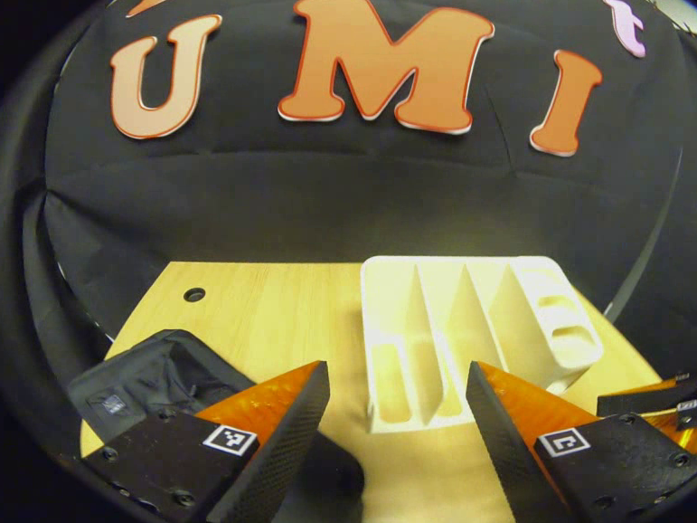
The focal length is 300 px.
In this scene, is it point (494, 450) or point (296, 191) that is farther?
point (296, 191)

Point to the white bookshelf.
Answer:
[466, 331]

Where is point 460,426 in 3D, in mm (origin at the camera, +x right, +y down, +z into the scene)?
(157, 285, 345)

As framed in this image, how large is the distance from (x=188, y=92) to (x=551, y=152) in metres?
0.813

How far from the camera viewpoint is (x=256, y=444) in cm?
7.3

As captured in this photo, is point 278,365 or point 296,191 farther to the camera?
point 296,191

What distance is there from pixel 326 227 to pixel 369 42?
18.43 inches

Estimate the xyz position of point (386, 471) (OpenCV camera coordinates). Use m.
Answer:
(0.036, 0.321, 0.289)

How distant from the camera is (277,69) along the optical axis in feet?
1.386

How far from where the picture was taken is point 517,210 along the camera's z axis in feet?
2.017

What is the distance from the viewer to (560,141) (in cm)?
46.4

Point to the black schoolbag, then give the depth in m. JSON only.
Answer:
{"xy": [168, 381], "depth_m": 0.367}

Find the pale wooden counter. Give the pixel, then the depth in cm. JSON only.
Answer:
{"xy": [268, 313], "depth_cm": 59.3}

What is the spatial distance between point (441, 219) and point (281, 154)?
0.400 meters

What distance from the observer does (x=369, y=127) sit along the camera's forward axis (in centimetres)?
50.2

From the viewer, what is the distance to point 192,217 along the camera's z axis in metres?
0.658

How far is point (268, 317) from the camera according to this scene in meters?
0.582

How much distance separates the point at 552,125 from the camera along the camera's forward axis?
442mm

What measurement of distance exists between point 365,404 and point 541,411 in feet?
1.205

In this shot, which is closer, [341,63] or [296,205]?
[341,63]
